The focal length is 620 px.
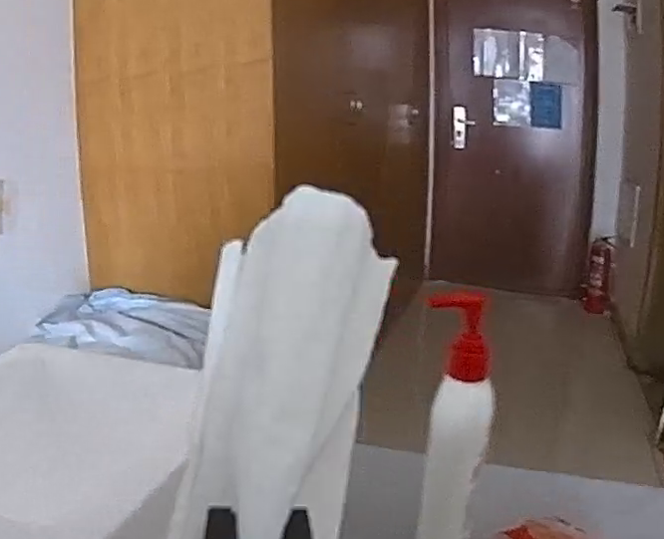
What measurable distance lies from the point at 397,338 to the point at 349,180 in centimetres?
111.9

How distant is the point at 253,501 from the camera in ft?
0.352

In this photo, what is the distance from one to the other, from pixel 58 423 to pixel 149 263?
4.343 ft

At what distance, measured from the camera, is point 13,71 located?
132.7 cm

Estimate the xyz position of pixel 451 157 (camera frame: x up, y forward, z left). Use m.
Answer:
(0.722, 3.820, -0.763)

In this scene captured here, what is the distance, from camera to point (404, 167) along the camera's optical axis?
3.078 m

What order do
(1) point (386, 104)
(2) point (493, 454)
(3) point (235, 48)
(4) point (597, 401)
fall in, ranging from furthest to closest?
(1) point (386, 104)
(4) point (597, 401)
(2) point (493, 454)
(3) point (235, 48)

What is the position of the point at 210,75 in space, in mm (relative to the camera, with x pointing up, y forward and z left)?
(490, 1449, 286)

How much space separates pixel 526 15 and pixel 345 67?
2102 mm

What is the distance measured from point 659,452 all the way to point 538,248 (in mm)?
1985

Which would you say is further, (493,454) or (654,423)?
(654,423)

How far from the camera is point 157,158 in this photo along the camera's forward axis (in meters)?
1.548

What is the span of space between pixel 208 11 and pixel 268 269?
4.730 ft

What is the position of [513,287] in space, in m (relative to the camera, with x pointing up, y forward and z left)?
(-0.091, 3.886, -1.192)

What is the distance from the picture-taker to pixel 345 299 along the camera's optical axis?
0.144 meters

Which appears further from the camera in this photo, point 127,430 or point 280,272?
point 127,430

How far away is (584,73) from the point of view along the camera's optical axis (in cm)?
343.5

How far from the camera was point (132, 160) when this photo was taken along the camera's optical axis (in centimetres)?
157.2

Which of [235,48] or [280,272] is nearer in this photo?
[280,272]

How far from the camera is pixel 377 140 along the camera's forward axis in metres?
2.455

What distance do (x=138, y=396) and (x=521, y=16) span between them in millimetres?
3787

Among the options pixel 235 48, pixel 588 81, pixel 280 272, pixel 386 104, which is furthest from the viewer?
pixel 588 81

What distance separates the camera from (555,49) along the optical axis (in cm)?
345.5
